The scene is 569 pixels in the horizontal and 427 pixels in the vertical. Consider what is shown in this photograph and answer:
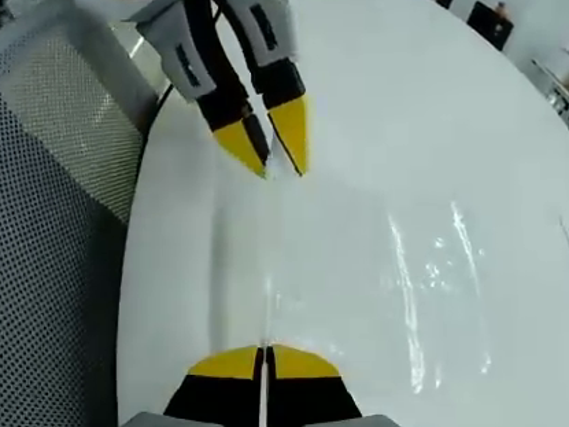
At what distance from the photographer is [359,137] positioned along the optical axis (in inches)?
11.59

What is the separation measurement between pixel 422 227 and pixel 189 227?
20.2cm

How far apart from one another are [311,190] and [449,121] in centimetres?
27.5

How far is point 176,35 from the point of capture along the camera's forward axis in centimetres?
13.1

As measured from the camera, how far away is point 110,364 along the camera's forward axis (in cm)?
15.5

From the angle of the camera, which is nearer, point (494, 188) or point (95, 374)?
point (95, 374)

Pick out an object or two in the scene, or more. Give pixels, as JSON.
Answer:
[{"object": "clear plastic zip bag", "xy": [427, 265]}, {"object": "white table", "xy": [509, 87]}]

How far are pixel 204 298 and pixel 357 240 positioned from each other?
0.124 m

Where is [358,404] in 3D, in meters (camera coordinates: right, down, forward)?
(0.052, 0.127, 0.159)

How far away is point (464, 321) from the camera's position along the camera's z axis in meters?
0.203

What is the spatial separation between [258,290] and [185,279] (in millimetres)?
50

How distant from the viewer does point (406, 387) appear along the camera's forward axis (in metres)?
0.169

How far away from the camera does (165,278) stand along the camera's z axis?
7.19 inches

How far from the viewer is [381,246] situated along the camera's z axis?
228mm

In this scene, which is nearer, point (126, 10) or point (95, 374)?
point (126, 10)

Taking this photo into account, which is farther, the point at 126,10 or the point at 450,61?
the point at 450,61

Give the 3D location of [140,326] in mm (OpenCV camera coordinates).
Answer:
(-92, 74, 162)

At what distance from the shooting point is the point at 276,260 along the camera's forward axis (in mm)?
206
